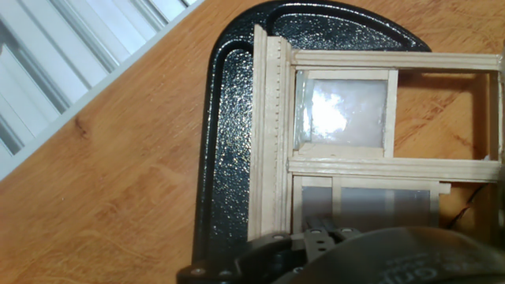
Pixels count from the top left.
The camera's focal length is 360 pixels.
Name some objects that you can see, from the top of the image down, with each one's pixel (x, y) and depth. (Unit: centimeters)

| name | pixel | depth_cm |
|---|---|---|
| wooden miniature window frame | [275, 168] | 20.9 |
| wooden miniature window frame | [336, 183] | 21.0 |
| black textured tray | [222, 196] | 22.9 |

